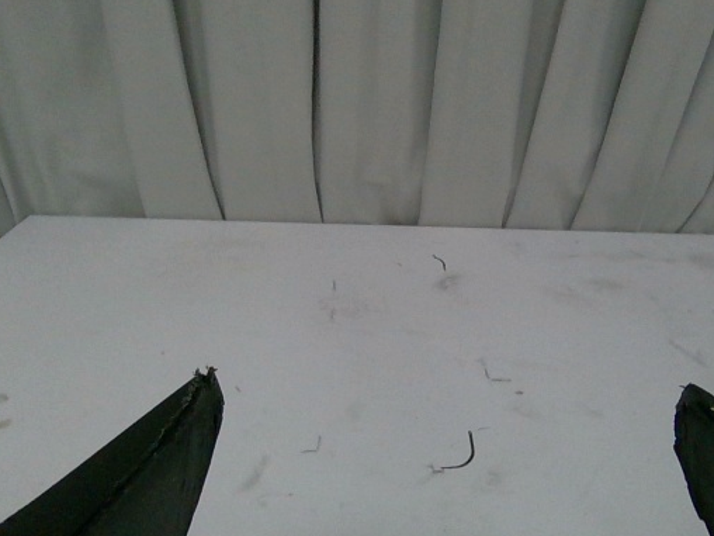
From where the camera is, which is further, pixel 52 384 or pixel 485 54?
pixel 485 54

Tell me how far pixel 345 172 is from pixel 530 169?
8.50 inches

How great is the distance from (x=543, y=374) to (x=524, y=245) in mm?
227

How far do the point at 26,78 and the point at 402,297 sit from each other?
18.07 inches

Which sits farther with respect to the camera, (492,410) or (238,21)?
(238,21)

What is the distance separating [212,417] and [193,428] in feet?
0.036

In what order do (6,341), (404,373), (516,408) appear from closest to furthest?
1. (516,408)
2. (404,373)
3. (6,341)

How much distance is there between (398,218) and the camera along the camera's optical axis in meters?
0.701

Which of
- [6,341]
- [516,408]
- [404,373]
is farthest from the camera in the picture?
[6,341]

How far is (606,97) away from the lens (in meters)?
0.587

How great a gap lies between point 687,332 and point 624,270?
11.3cm

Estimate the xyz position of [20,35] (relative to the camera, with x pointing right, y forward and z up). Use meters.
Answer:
(-0.339, 0.579, 0.234)

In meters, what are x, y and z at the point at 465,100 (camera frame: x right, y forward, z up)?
(0.115, 0.584, 0.177)

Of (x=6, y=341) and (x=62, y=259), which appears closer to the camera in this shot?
(x=6, y=341)

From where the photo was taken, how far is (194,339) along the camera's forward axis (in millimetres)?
520

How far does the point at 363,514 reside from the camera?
0.366 metres

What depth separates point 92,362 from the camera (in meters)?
0.495

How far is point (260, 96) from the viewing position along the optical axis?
0.601 meters

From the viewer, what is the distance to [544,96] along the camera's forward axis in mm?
580

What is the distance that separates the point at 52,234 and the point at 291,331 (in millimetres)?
351

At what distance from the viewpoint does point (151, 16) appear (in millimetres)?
552

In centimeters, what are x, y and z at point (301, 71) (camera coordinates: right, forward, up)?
(-5.7, 58.1, 20.4)

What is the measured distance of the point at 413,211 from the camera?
694 mm
